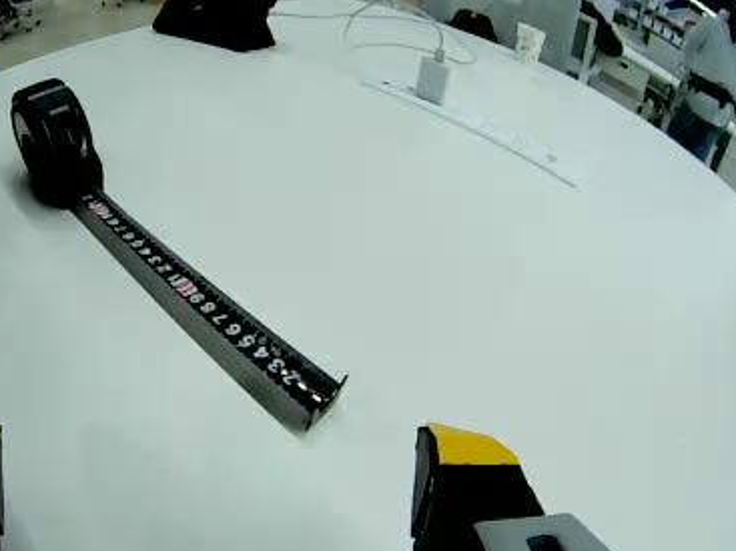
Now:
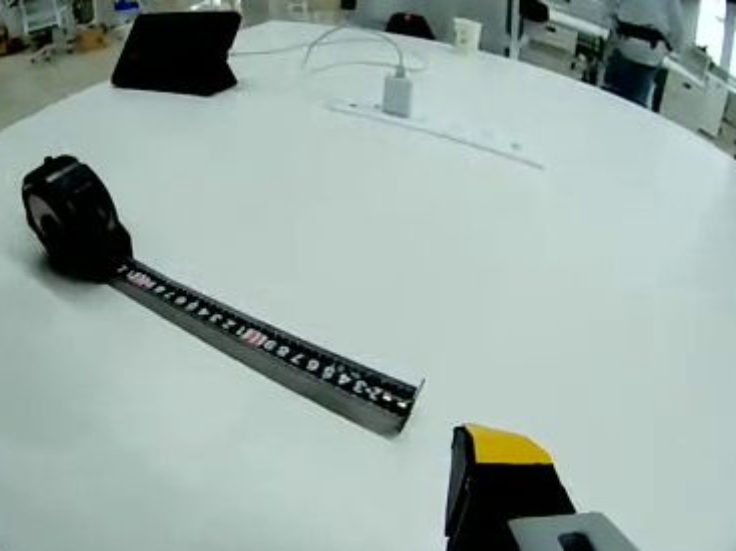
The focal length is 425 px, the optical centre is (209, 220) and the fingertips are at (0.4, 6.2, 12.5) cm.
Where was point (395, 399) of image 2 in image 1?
[310, 390]
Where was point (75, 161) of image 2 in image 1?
[61, 84]
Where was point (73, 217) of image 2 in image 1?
[46, 137]
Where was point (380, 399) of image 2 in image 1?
[293, 386]
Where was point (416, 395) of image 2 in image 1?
[336, 391]
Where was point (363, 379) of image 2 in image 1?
[283, 358]
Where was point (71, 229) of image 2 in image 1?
[43, 149]
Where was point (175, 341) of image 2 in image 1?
[115, 277]
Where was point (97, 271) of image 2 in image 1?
[65, 198]
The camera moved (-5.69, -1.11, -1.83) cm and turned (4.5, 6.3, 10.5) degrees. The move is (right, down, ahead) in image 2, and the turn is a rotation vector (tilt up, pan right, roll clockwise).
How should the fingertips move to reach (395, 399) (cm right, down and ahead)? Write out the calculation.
Match in image 1: (310, 390)
Lens distortion: too large to triangulate
Estimated depth ≈ 19.6 cm
Right of the camera ≈ 9.9 cm
Down from the camera ≈ 9.5 cm
Offset = (right, down, depth) - fingertips = (9.9, 9.5, 19.6) - (0.4, 6.2, 12.5) = (9.5, 3.3, 7.1) cm
Is that point where the fingertips would close? no
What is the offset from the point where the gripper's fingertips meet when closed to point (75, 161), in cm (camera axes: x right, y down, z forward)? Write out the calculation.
Match in image 1: (61, 84)
Lens distortion: too large to triangulate
Estimated depth ≈ 30.1 cm
Right of the camera ≈ -9.9 cm
Down from the camera ≈ -4.4 cm
Offset = (right, down, depth) - fingertips = (-9.9, -4.4, 30.1) - (0.4, 6.2, 12.5) = (-10.3, -10.6, 17.6) cm
Is that point where the fingertips would close? no
